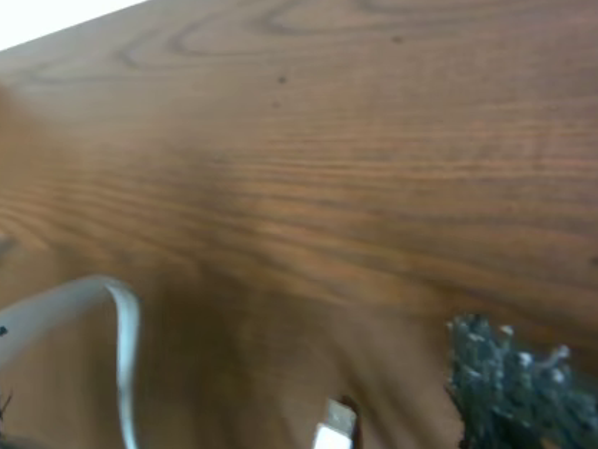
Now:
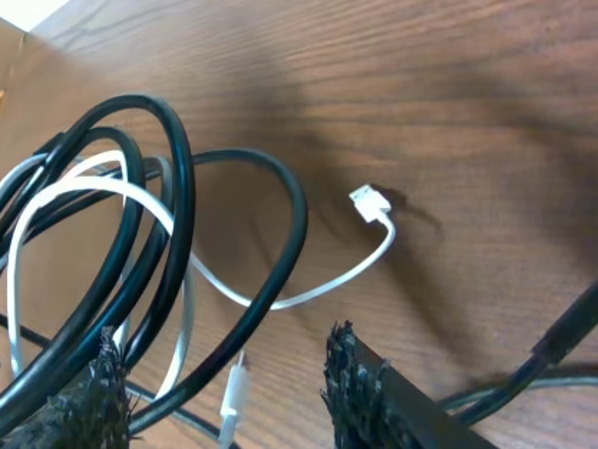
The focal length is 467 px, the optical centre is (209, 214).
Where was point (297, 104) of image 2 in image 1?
[256, 215]
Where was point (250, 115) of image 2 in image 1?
[202, 214]
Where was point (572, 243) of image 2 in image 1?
hidden
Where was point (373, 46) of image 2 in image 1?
[339, 178]
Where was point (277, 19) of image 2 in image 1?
[245, 124]
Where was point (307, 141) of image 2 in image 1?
[260, 258]
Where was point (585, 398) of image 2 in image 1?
out of view
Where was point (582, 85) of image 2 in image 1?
[539, 271]
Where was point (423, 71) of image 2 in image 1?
[387, 216]
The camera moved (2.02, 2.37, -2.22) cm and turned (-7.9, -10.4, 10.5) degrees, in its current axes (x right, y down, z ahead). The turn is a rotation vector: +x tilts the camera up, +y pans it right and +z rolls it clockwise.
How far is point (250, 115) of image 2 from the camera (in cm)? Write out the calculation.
In image 1: (202, 214)
Lens distortion: small
Without the rotation = (202, 214) rotated by (7.9, 10.4, -10.5) degrees = (282, 142)
Shift in x = 282 - 250 = 32 px
Pixels from centre = 282 - 209 = 73 px
Depth = (focal length * move right - pixels from centre * move ahead) / shift = (467 * 2.02 - 73 * (-2.22)) / 32 = (943.34 - (-162.06)) / 32 = 1105.4 / 32 = 34.5 cm
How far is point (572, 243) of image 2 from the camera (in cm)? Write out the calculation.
In image 1: hidden, so can't triangulate
Estimated depth ~ 17.7 cm
